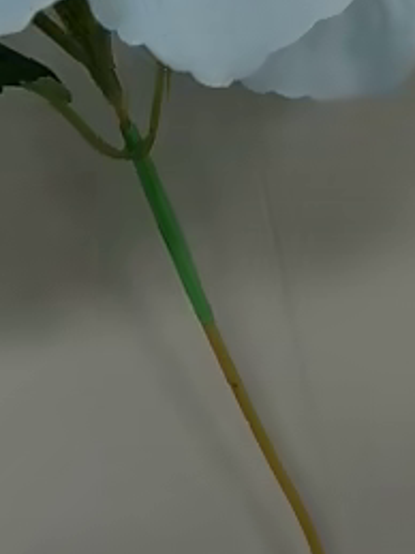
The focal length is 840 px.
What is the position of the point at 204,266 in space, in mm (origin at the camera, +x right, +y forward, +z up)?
(-1, 196, 3)

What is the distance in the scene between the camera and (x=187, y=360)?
0.198m

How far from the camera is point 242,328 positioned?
19.9cm

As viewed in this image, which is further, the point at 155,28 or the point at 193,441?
the point at 193,441

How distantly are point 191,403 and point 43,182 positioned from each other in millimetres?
61

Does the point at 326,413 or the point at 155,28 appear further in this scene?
the point at 326,413

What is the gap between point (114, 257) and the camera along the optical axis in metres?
0.192

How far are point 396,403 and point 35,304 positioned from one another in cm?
8.9

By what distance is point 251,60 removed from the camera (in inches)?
3.74

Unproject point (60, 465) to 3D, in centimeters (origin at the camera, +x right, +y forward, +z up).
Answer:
(-3.3, 19.7, -4.2)

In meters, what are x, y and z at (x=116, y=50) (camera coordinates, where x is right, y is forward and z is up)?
(-0.021, 0.187, 0.052)

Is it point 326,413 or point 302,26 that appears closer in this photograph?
point 302,26

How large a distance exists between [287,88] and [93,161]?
75mm

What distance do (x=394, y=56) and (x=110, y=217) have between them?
0.086 m

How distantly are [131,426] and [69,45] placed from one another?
0.287 ft

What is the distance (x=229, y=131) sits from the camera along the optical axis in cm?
19.2

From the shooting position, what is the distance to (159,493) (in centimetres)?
20.1

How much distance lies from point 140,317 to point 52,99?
0.054 metres

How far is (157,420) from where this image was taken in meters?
0.199

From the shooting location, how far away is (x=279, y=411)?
0.203m

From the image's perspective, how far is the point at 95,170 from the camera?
7.44 inches
